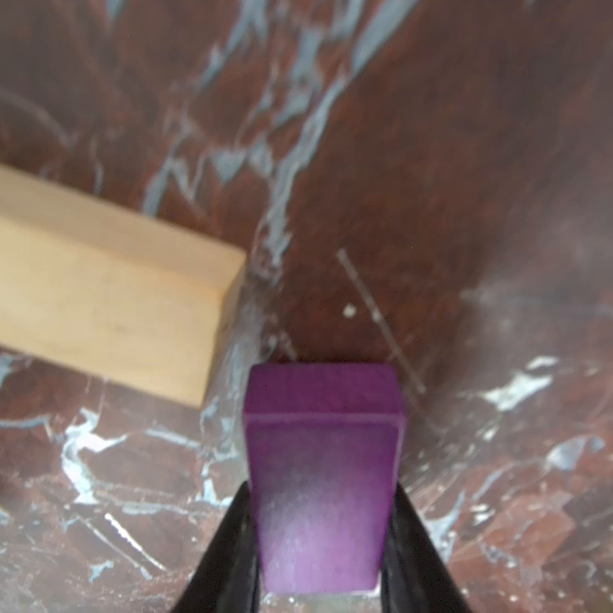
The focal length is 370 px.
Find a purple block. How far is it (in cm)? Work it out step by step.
Position in the image: (324, 418)
Edge pixels: (250, 478), (396, 478)
Apparent size = 396 − 250 = 146 px
Actual size ≈ 2.7 cm
Distance from the camera = focal length × actual size / apparent size = 370 × 2.7 / 146 = 6.8 cm
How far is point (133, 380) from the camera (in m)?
0.066
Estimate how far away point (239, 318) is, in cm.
7.5
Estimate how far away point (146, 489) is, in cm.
10.8
